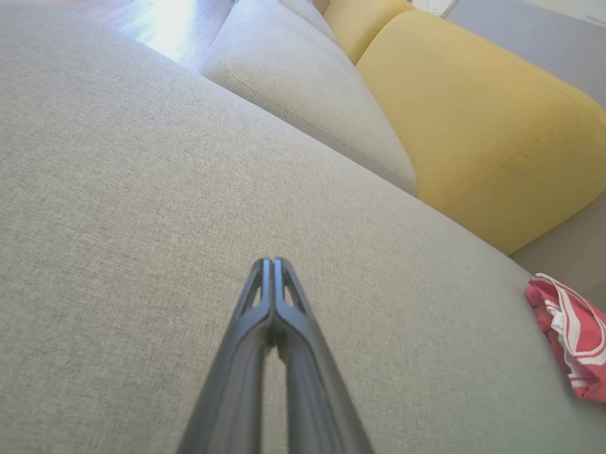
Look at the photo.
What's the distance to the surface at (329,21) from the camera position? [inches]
approx. 88.7 in
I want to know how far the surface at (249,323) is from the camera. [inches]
approx. 2.9 in
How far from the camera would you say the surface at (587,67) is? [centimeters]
approx. 93.6 cm
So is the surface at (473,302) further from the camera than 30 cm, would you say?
yes
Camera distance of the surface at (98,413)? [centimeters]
approx. 12.4 cm
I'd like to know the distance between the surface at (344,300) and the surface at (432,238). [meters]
approx. 0.233 m
